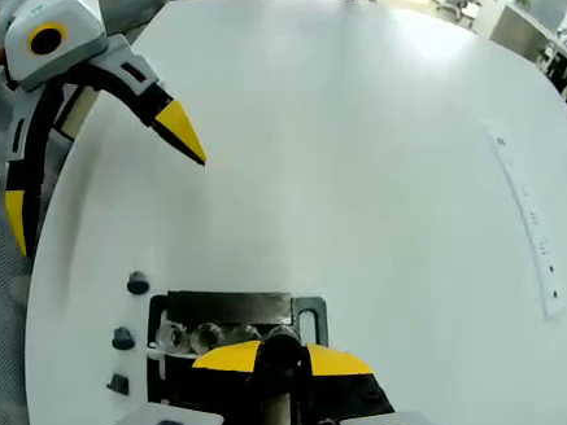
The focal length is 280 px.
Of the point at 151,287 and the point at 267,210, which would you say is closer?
the point at 151,287

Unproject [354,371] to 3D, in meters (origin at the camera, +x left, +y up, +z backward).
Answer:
(-0.024, -0.053, -0.080)

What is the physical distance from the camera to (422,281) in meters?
0.22

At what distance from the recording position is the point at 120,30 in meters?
1.07

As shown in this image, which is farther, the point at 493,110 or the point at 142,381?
the point at 493,110

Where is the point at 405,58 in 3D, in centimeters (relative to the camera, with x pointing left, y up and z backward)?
(-21.2, 26.5, -38.9)

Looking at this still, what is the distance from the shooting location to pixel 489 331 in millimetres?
196

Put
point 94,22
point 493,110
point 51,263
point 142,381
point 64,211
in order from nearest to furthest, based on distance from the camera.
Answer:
point 94,22
point 142,381
point 51,263
point 64,211
point 493,110

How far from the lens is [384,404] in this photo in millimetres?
60

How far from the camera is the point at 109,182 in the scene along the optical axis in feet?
0.81

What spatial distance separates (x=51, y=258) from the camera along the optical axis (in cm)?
20.5

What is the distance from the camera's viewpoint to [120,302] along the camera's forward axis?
0.642 ft

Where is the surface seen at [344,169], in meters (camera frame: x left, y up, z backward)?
(-0.061, 0.043, -0.268)

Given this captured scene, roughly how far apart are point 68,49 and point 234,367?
206 mm

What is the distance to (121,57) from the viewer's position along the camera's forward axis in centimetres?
15.7

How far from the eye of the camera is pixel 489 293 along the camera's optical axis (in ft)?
0.70

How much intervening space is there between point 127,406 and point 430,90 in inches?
20.93

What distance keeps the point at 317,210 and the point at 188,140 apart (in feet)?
0.41

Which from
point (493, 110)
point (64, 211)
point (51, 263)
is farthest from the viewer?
point (493, 110)

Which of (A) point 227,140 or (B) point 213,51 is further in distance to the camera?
(B) point 213,51

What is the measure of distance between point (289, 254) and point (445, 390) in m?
0.19

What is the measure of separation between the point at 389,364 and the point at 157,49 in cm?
52.8

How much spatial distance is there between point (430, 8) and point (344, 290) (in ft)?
13.83
